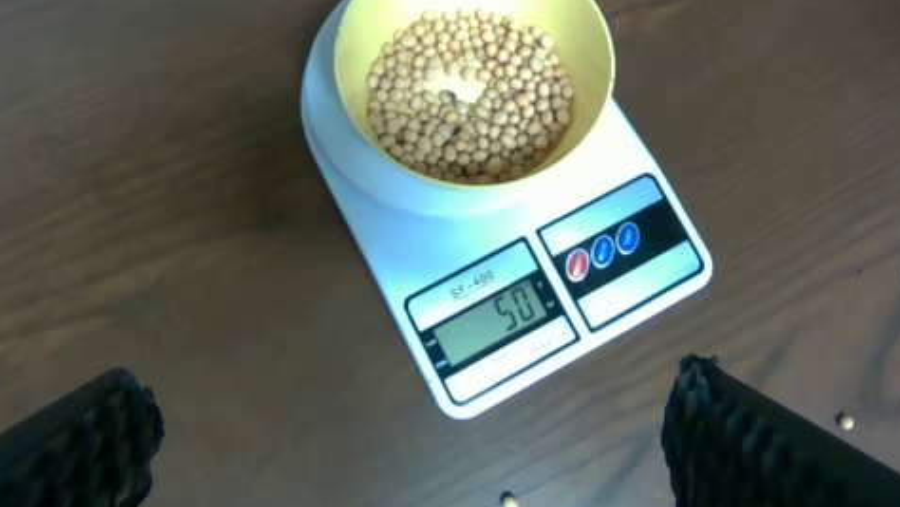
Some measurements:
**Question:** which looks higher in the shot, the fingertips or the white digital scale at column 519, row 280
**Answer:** the white digital scale at column 519, row 280

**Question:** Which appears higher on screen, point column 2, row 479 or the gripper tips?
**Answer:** the gripper tips

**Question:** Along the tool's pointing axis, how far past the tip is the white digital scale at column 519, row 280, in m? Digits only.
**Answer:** 0.176

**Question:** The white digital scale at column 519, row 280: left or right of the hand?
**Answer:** right

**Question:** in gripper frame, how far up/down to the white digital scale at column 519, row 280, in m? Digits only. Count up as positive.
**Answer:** -0.097

